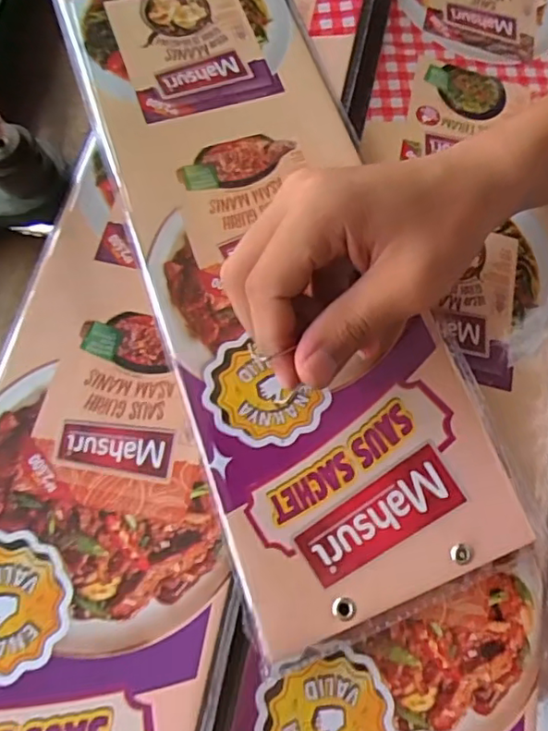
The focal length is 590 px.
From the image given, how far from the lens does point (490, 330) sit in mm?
308

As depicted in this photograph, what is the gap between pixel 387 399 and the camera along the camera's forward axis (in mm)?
279

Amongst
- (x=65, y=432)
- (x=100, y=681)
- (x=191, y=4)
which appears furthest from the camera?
(x=191, y=4)

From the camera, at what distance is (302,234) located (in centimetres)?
22.4

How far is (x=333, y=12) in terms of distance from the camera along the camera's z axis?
0.34 m

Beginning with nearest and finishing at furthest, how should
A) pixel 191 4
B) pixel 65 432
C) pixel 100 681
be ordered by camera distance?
pixel 100 681 → pixel 65 432 → pixel 191 4

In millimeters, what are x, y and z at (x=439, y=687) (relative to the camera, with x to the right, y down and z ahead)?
(71, 136, 265)

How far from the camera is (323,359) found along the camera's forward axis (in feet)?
0.77

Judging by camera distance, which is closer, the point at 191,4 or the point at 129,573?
the point at 129,573

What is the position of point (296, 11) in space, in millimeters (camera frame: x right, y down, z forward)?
(13, -217, 338)

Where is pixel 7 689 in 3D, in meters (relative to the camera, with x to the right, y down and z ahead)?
(-0.102, 0.124, 0.249)

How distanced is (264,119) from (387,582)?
0.783 feet

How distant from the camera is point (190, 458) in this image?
27.1 cm

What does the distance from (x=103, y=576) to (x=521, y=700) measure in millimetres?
186

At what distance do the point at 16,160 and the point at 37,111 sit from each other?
10.2 cm

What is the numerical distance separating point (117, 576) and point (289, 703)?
0.09 m

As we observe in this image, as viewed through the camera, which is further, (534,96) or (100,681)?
(534,96)

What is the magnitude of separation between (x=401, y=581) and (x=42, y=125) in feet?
1.09

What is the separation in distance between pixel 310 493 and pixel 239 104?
0.21m

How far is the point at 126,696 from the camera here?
24.7cm

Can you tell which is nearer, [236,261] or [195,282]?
[236,261]

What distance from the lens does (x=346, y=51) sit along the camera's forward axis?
0.33 meters

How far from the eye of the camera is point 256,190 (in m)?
0.30
